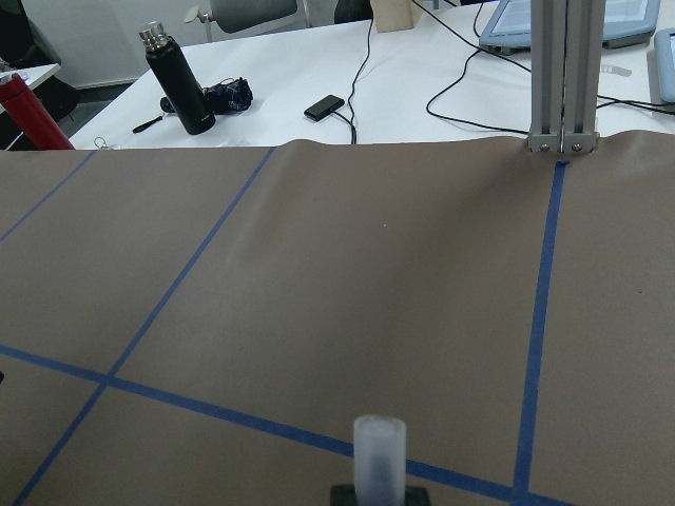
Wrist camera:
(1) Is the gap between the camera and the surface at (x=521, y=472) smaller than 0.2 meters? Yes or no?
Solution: no
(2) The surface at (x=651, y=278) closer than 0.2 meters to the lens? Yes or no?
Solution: no
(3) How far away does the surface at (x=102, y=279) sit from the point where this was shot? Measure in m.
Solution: I'd estimate 0.628 meters.
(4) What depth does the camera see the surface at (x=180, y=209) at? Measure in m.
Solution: The surface at (x=180, y=209) sits about 0.690 meters away.
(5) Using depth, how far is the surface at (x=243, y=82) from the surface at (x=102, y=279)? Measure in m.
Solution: It comes to 0.619 meters.
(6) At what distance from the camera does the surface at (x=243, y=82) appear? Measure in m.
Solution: Roughly 1.081 meters.
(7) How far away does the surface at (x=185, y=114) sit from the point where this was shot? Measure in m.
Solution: Roughly 1.048 meters from the viewpoint.
